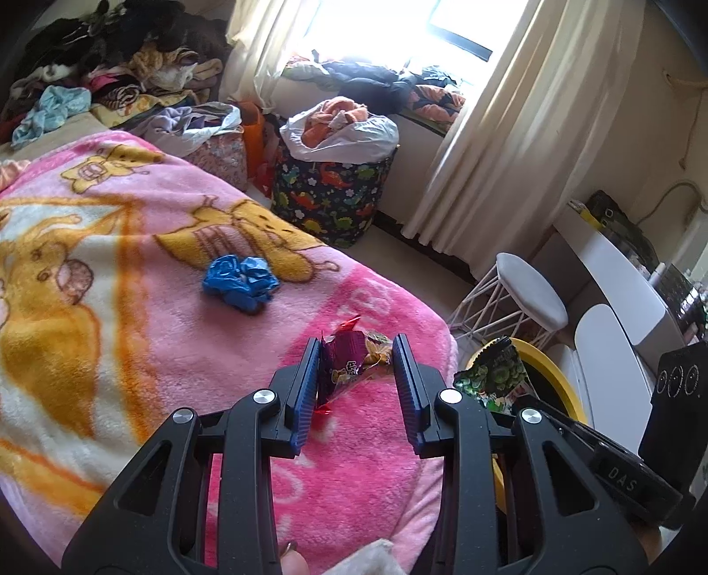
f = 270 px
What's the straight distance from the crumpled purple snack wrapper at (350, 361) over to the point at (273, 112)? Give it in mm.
1776mm.
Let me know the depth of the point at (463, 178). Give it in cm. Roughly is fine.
113cm.
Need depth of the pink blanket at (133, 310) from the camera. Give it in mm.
185mm.
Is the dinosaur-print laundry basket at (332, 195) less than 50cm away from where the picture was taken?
Nope.
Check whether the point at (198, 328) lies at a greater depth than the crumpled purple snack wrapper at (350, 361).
Yep.
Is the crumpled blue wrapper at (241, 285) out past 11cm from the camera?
Yep.
